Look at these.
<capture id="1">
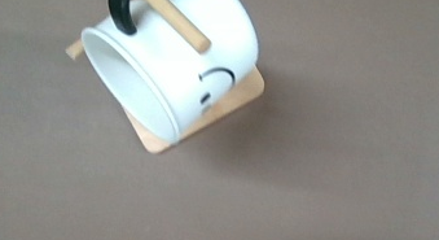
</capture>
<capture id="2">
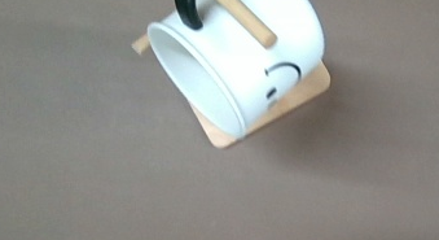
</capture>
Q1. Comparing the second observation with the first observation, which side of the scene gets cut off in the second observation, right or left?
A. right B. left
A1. A

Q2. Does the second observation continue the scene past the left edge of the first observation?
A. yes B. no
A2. A

